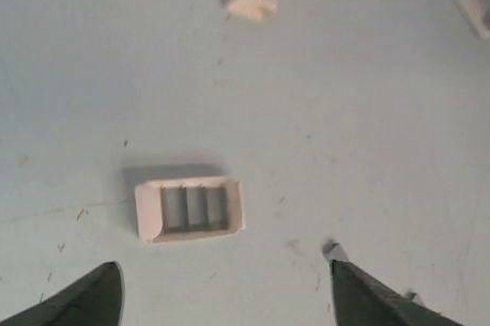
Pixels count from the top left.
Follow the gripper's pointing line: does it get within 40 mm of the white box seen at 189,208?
no
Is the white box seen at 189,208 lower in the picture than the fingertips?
no
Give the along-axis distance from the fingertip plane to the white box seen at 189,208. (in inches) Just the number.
3.6
